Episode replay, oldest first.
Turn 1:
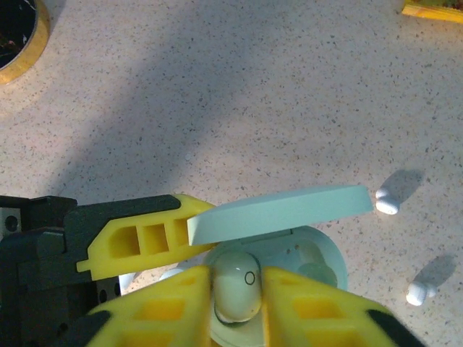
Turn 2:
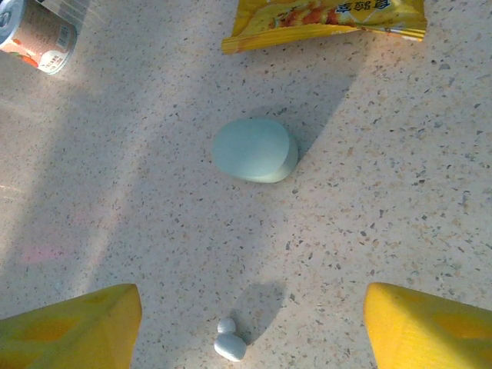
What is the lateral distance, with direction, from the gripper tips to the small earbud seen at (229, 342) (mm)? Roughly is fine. 13 to the left
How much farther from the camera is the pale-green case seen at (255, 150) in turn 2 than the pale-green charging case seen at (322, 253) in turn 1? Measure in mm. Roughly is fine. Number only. 87
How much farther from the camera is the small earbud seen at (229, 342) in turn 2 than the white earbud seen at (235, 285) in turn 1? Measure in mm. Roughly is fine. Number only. 95
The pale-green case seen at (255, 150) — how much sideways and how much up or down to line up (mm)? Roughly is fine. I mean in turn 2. 4 to the right and 8 up
